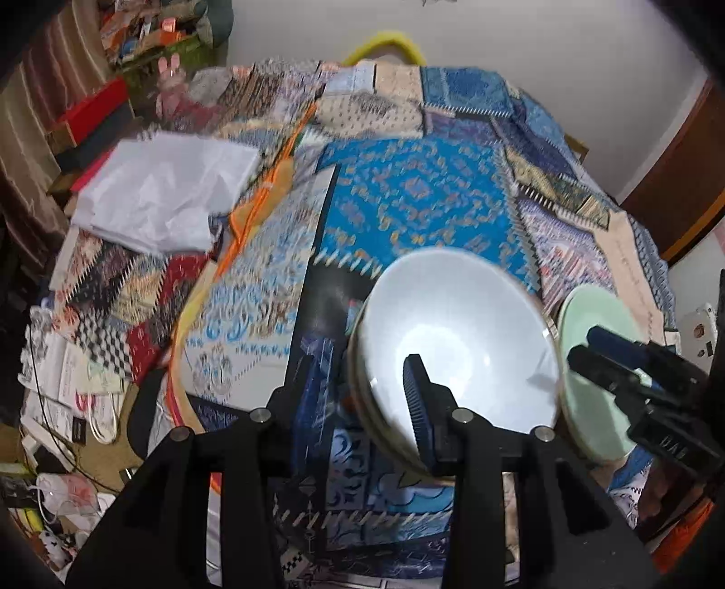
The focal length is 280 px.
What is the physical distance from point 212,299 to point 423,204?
23.9 centimetres

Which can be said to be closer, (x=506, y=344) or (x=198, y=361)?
(x=506, y=344)

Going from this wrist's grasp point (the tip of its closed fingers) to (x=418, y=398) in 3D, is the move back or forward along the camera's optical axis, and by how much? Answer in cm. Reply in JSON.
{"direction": "back", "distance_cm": 4.1}

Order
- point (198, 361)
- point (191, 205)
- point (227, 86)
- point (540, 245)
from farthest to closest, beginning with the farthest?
1. point (227, 86)
2. point (191, 205)
3. point (540, 245)
4. point (198, 361)

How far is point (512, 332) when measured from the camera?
0.181 m

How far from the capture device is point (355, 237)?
0.244 metres

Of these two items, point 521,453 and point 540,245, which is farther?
point 540,245

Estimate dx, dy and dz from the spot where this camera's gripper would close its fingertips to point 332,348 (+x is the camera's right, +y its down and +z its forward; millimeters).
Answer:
(-22, 4, 62)

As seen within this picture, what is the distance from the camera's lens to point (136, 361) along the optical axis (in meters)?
0.292

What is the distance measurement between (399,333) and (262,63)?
3.297ft

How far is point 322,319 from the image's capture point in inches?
7.94

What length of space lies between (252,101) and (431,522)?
1006mm

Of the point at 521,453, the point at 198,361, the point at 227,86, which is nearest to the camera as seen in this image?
the point at 521,453

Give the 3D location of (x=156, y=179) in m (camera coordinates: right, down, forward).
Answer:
(-0.428, -0.234, 0.422)

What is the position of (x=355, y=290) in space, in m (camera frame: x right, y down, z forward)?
(-0.007, -0.002, 0.220)

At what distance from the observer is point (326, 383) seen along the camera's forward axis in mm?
180

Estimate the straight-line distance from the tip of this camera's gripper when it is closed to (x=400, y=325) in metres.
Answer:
0.049

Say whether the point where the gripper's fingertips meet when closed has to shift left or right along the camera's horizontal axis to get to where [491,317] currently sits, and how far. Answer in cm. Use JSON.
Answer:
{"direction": "right", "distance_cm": 9.2}

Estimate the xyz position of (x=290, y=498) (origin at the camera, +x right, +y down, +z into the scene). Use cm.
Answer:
(-4.9, 13.7, 14.4)

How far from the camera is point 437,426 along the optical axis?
2.92 inches

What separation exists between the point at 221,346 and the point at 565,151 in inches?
36.04

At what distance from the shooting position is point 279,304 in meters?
0.210

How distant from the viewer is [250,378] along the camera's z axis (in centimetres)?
18.3

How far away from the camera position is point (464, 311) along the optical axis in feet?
0.616

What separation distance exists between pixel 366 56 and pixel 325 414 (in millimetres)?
1614

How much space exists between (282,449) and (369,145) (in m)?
0.343

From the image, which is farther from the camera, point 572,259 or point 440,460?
point 572,259
